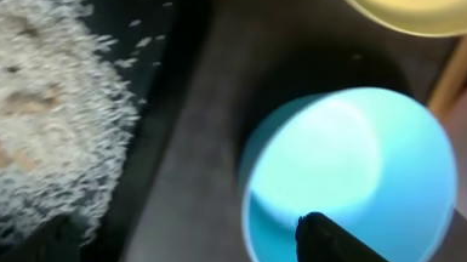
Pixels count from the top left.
Q1. what's the side-to-side gap from the fingers to the light blue bowl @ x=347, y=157
Measure in centimetres.
A1. It comes to 10.2 cm right.

Q2. How far is the light blue bowl from where the picture was taken, in centimetres?
A2. That's 24.5 cm.

